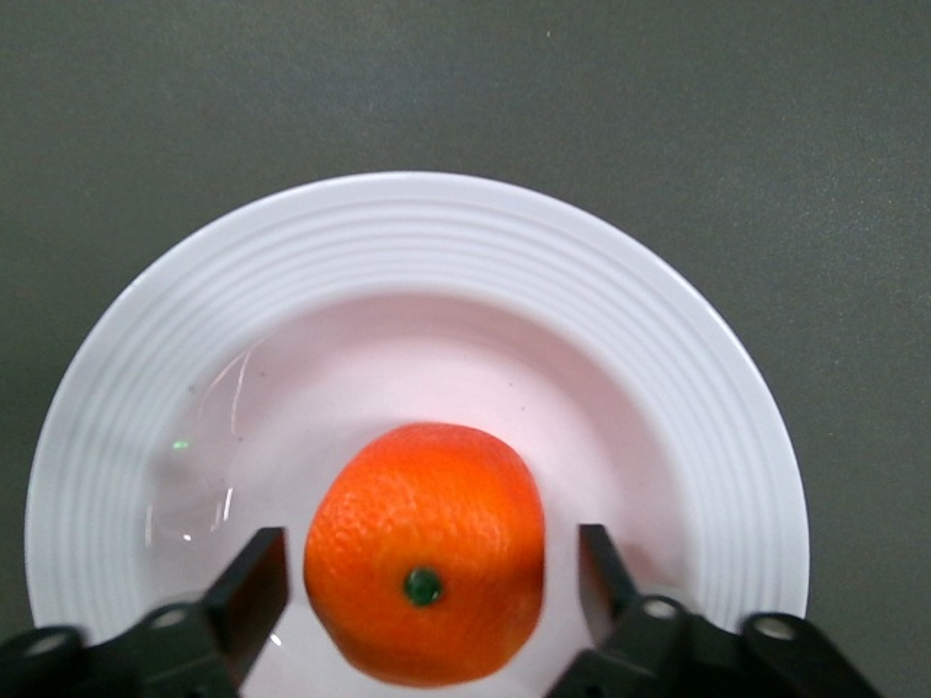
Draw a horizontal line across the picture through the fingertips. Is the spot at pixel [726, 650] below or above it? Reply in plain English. In the picture, the spot at pixel [726, 650] is below the fingertips.
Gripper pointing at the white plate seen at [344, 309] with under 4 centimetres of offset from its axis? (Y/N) N
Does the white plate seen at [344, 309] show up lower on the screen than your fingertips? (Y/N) N.
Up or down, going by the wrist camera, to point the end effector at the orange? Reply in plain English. I'd say up.
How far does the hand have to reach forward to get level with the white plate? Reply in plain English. The white plate is 0.5 centimetres ahead.
